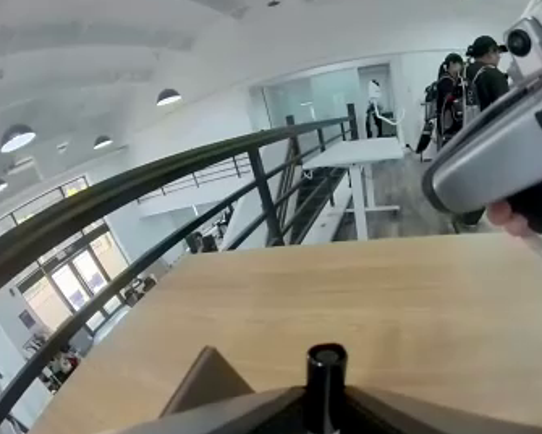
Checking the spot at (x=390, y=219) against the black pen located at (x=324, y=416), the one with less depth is the black pen located at (x=324, y=416).
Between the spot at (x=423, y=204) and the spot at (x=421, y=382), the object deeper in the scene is the spot at (x=423, y=204).
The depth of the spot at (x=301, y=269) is 43 centimeters.
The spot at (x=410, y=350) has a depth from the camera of 20 centimeters.
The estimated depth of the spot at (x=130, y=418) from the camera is 23 centimeters.
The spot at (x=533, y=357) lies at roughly 13 centimeters from the camera.
